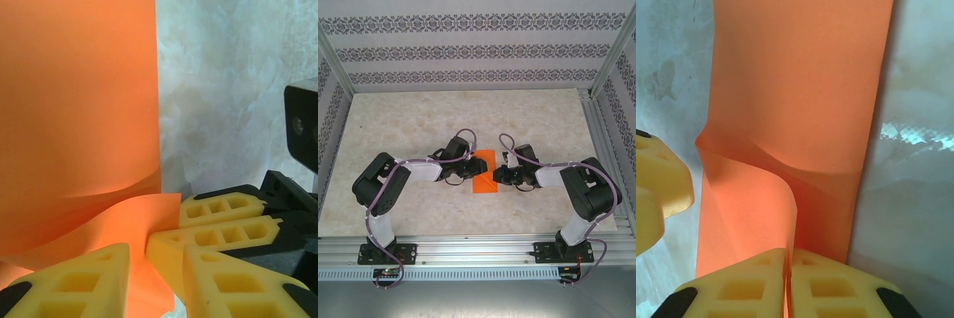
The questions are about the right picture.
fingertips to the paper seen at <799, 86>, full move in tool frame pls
right by 0.4 cm / up by 5.6 cm / forward by 2.9 cm

